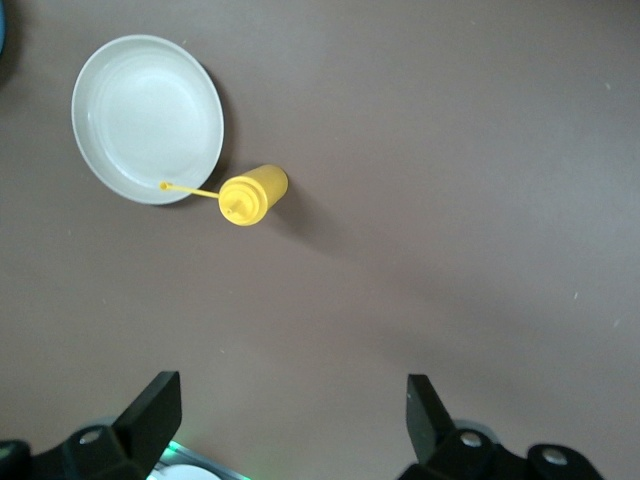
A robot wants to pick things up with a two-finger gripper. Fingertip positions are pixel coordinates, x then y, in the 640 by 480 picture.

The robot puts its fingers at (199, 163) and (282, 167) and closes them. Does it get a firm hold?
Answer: No

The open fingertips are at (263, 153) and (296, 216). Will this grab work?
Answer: No

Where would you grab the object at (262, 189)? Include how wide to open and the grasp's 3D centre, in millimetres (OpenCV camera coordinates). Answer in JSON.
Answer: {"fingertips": [[231, 165], [261, 231]], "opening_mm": 69, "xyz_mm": [-73, -41, 373]}

